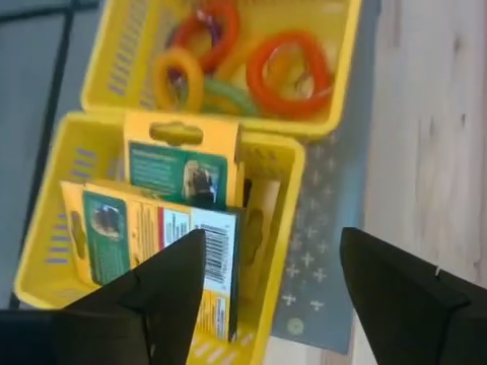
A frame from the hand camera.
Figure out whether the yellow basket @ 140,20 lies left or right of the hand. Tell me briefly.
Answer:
The yellow basket @ 140,20? left.
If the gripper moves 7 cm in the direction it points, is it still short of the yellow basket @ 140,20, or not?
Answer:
Yes.
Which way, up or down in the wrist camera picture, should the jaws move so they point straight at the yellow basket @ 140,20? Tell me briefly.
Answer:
That's a move up.
